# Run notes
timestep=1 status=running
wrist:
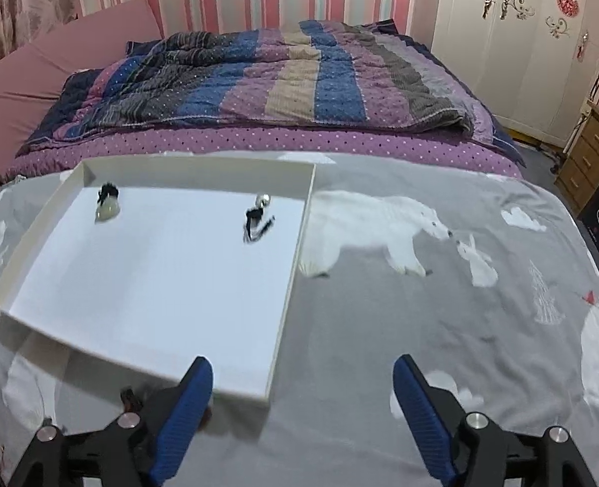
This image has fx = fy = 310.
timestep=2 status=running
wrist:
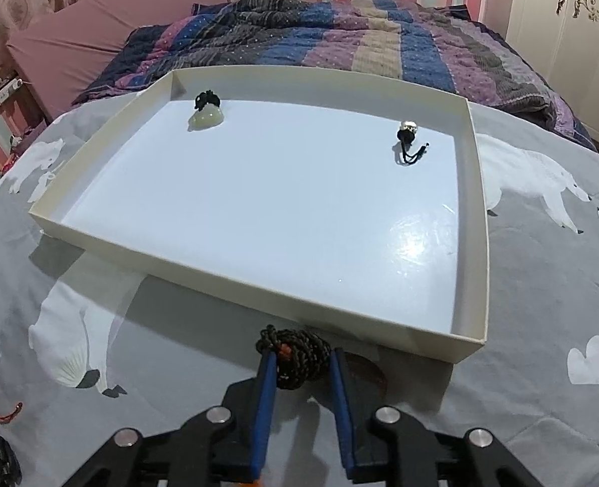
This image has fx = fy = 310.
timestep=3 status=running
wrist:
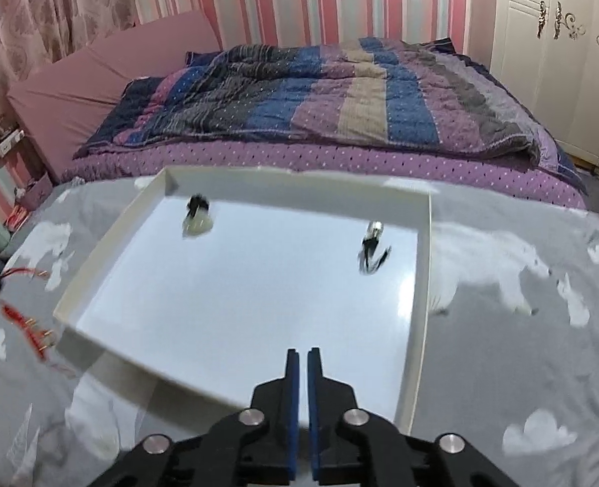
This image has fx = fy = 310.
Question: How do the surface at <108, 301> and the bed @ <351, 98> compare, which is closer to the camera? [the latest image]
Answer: the surface at <108, 301>

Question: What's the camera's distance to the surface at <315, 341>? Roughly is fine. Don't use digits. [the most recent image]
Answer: two hundred thirty-five millimetres

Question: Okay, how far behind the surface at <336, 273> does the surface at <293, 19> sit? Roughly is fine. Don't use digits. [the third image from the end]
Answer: one thousand eight hundred forty-three millimetres

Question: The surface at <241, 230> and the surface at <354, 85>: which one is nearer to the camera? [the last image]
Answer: the surface at <241, 230>

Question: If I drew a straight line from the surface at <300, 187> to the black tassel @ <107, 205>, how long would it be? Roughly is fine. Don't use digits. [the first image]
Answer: two hundred twenty-nine millimetres

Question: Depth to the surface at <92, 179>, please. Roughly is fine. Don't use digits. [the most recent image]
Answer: one thousand one hundred thirteen millimetres

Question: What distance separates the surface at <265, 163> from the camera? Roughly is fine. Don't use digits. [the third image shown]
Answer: nine hundred fifty-eight millimetres

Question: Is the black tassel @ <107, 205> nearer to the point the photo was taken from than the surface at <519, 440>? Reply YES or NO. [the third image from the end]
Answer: NO

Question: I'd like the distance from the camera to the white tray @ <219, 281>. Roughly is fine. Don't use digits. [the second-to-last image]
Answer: one hundred forty-three millimetres

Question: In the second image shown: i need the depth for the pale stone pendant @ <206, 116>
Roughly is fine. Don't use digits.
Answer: two hundred seventy-two millimetres

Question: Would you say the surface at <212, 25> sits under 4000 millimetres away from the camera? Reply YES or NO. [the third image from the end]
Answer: YES

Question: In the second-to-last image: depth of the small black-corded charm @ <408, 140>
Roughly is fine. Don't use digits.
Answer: two hundred thirty-eight millimetres

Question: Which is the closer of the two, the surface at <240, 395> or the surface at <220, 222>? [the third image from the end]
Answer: the surface at <240, 395>

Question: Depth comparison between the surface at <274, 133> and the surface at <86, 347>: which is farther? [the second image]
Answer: the surface at <274, 133>

